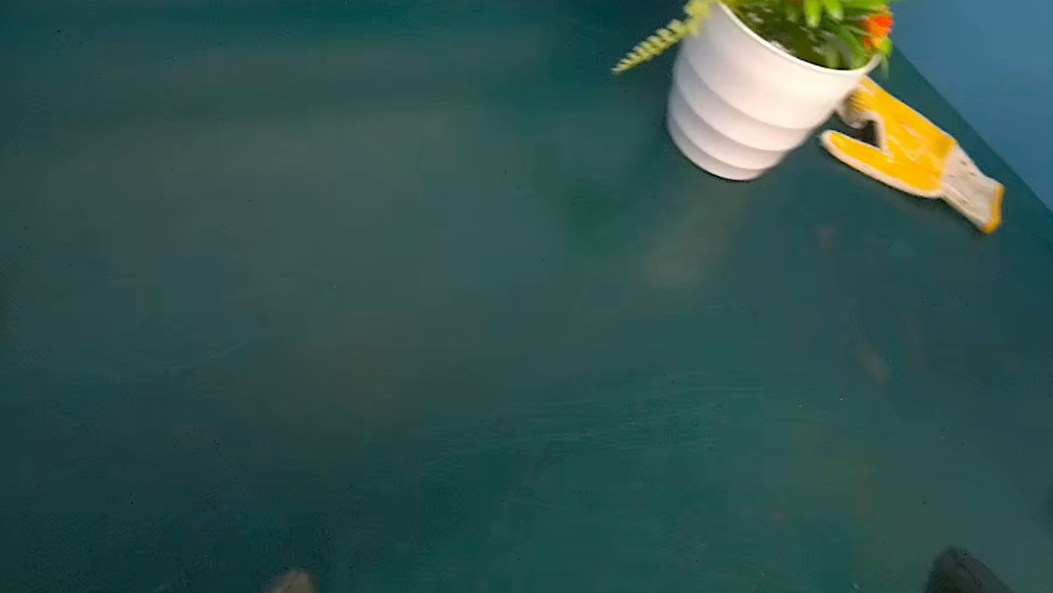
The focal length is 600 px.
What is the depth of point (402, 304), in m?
0.323
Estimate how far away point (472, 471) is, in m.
0.288
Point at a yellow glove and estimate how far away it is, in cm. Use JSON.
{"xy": [916, 160], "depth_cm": 54.8}
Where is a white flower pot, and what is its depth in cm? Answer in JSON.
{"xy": [749, 100], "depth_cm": 39.7}
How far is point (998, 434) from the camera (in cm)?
40.8
